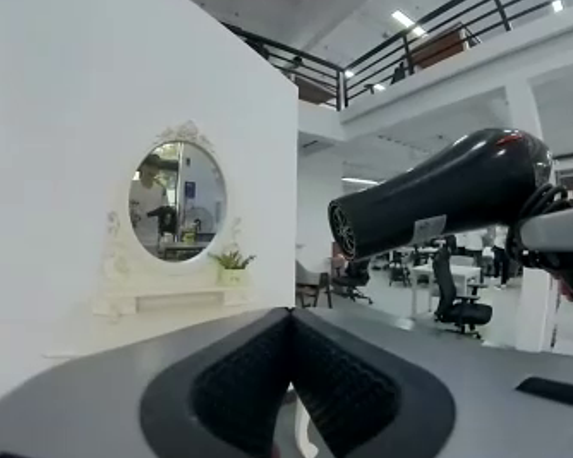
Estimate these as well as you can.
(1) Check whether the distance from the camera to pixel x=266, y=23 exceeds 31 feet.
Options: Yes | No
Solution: No
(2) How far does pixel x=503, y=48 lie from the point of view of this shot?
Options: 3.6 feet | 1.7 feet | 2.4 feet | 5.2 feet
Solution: 5.2 feet
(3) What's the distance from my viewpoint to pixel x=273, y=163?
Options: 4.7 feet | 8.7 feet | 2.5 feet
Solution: 4.7 feet
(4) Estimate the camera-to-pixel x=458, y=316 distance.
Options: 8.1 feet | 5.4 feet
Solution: 8.1 feet
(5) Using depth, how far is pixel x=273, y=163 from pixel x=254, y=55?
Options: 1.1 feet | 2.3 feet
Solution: 2.3 feet
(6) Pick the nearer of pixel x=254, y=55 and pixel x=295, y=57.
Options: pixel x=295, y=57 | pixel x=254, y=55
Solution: pixel x=254, y=55
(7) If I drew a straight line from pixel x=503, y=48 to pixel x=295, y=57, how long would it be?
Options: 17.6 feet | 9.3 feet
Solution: 9.3 feet
